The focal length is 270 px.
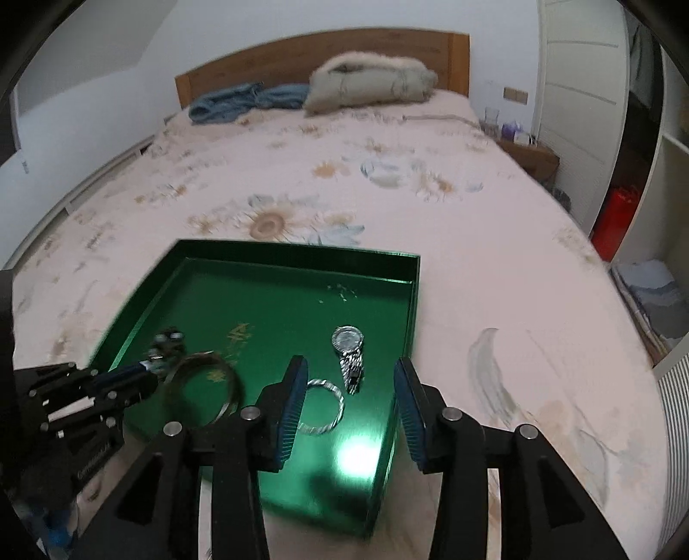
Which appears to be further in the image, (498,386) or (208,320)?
(208,320)

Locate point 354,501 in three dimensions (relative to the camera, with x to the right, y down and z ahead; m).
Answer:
(0.002, 0.129, 0.129)

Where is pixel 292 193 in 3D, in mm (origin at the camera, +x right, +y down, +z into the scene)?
(-95, -164, 404)

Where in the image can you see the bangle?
(202,387)

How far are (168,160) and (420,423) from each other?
1.240 m

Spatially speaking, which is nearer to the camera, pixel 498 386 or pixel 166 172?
pixel 498 386

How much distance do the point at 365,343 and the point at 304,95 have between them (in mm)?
1258

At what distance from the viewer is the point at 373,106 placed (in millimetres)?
877

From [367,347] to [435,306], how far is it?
0.071 m

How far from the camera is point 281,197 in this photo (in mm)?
396

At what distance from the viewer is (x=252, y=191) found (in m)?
0.428

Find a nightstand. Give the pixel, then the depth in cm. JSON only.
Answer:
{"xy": [530, 157], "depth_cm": 96.3}

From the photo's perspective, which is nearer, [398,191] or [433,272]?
[433,272]

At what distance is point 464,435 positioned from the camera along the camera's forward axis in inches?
2.57

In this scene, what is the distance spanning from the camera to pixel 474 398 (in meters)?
0.162

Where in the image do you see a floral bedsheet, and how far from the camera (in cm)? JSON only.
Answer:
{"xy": [387, 194], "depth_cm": 38.3}

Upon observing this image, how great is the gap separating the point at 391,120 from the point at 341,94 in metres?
0.251

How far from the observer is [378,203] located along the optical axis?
36.3 centimetres

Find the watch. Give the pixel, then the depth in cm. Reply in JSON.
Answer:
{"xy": [350, 353], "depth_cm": 19.4}

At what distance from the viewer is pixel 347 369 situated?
0.625ft

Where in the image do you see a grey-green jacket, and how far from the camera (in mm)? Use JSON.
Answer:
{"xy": [370, 82], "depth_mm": 795}

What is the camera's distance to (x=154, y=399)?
0.176 meters
